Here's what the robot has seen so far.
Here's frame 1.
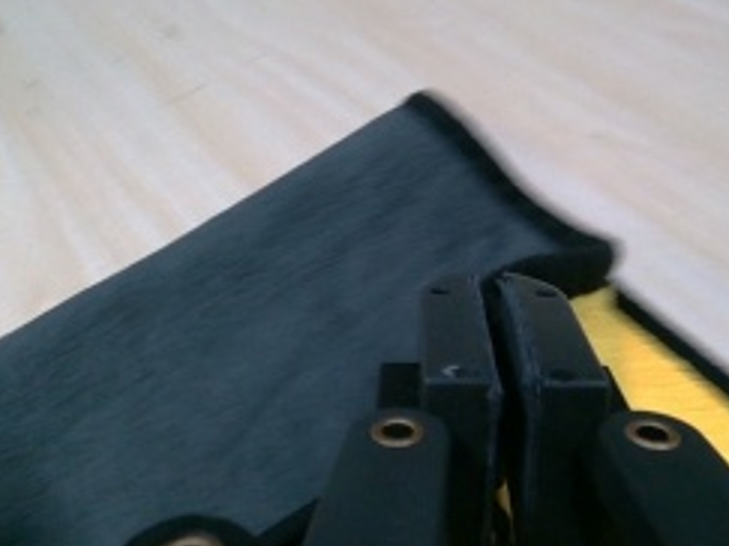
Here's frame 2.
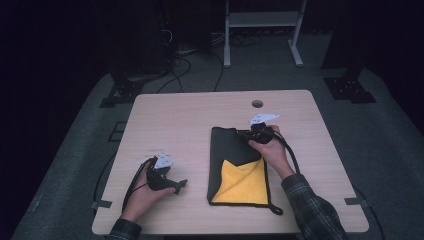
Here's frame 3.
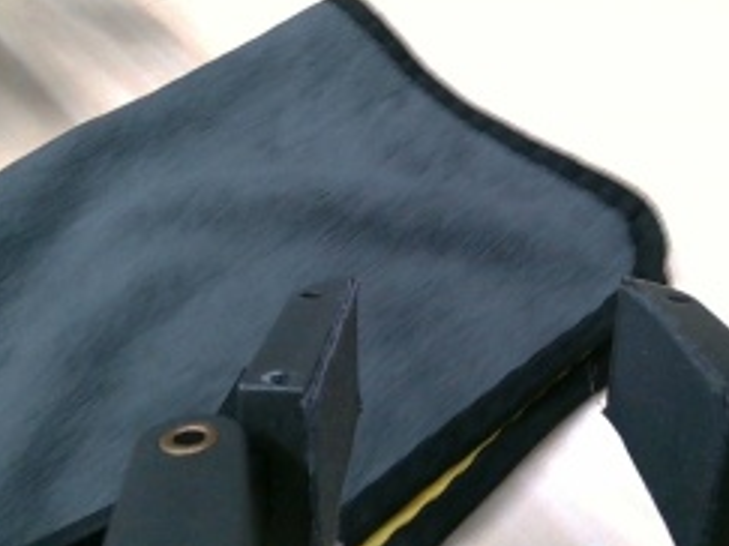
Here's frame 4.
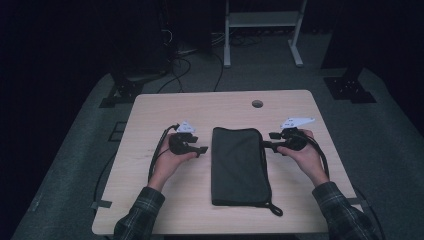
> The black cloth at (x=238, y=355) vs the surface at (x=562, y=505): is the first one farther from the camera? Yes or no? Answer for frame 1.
yes
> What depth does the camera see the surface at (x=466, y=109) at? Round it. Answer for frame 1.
~23cm
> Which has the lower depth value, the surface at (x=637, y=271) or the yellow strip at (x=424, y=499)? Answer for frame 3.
the yellow strip at (x=424, y=499)
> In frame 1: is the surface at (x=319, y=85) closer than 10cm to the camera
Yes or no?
no
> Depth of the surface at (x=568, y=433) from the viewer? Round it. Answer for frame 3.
~17cm
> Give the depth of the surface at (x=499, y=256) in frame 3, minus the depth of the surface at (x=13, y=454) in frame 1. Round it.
4cm
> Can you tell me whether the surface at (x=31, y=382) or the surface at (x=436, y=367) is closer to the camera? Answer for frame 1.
the surface at (x=436, y=367)
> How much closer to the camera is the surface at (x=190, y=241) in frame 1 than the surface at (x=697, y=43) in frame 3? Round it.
7cm
